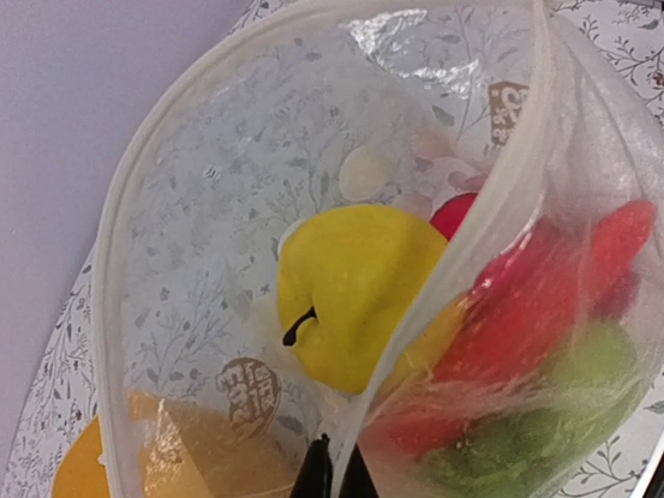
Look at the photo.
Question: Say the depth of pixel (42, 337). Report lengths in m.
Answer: Depth: 0.547 meters.

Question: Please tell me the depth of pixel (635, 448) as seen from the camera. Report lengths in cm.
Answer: It's roughly 19.0 centimeters from the lens.

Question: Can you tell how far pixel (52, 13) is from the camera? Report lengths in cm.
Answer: Close to 40.8 centimeters.

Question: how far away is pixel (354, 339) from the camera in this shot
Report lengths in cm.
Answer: Pixel (354, 339) sits about 13.6 centimeters away.

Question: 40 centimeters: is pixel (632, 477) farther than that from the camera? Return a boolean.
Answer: False

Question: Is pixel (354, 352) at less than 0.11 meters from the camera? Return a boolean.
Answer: False

